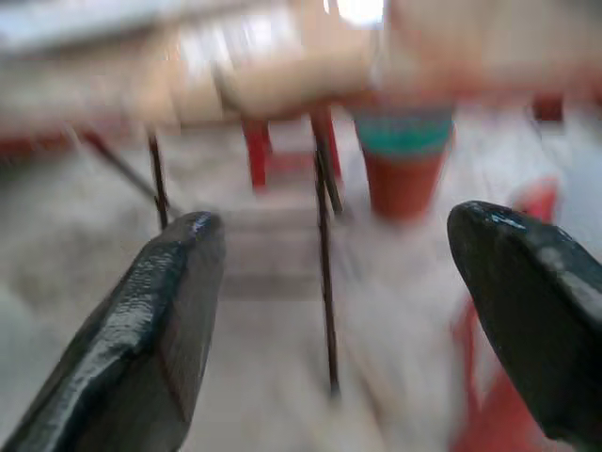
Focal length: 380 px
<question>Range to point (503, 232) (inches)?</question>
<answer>2.9 inches</answer>
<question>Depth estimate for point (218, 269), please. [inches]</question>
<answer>3.7 inches</answer>
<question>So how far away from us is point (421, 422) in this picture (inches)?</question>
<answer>30.6 inches</answer>
